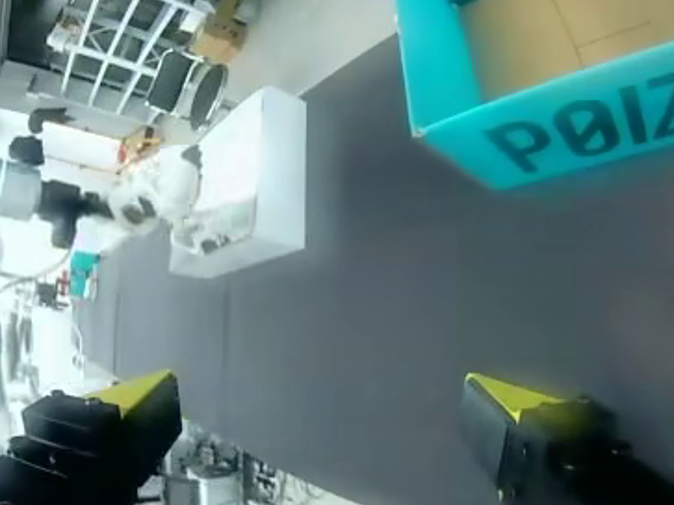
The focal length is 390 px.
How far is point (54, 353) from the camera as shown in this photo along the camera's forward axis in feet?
10.81

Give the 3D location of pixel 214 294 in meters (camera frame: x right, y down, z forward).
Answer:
(-0.282, 0.098, 0.874)

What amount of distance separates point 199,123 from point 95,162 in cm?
343.9

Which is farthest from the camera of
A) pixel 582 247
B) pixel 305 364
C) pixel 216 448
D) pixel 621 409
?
pixel 216 448

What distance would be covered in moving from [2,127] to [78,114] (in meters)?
1.10

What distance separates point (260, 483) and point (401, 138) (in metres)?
1.97

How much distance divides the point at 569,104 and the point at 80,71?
5529mm

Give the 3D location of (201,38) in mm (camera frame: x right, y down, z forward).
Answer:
(-1148, -1820, 2844)

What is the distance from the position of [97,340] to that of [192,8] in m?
2.74

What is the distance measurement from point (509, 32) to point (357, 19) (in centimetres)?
184.2

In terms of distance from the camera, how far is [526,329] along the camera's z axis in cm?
35.9

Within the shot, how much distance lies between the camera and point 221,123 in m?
0.78

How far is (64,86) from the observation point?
11.980 feet

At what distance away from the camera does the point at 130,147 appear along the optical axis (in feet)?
14.52

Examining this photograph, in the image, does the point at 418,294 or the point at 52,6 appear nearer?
the point at 418,294

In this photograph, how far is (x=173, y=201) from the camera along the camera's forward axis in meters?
0.57

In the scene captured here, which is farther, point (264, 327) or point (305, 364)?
point (264, 327)

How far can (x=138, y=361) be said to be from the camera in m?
1.31

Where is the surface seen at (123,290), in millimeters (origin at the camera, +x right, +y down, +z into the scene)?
(-980, 182, 1616)

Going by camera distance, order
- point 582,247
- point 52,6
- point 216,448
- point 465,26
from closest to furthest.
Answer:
1. point 582,247
2. point 465,26
3. point 216,448
4. point 52,6

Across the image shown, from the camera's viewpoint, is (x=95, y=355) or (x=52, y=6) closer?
(x=95, y=355)

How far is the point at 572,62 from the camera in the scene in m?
0.34

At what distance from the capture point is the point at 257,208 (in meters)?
0.59
